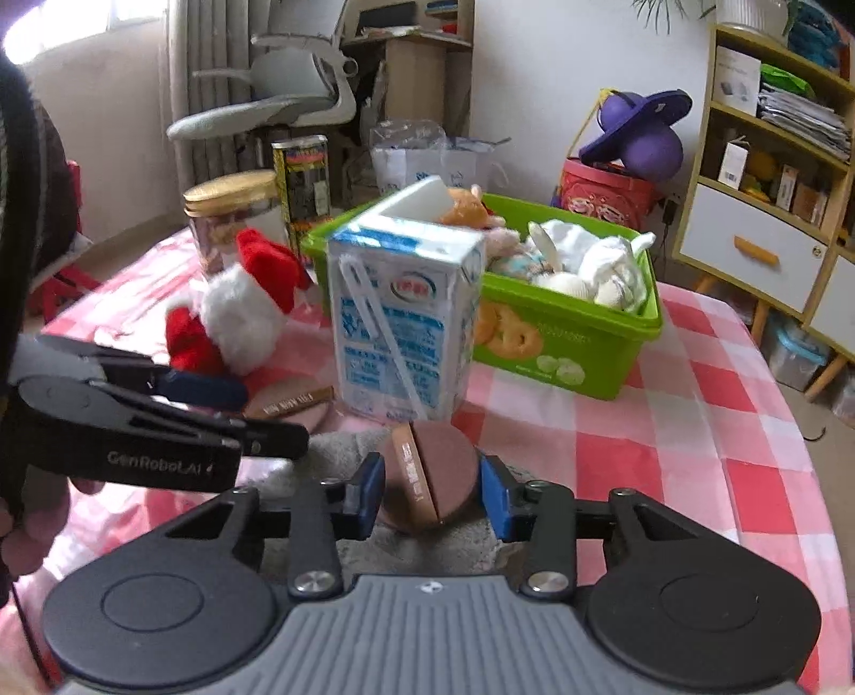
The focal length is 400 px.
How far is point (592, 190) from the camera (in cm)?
86.2
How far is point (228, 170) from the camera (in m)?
1.320
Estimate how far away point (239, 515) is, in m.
0.073
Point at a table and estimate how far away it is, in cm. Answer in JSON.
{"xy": [690, 428], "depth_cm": 22.0}
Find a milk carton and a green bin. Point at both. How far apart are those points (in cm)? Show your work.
Milk carton: pixel (401, 326), depth ≈ 17.4 cm
Green bin: pixel (567, 342), depth ≈ 22.7 cm
Offset across the image ≈ 9.4 cm
Depth offset = 22.7 − 17.4 = 5.3 cm
Distance = √(offset across the image² + depth offset²) = √(9.4² + 5.3²) = 10.8 cm
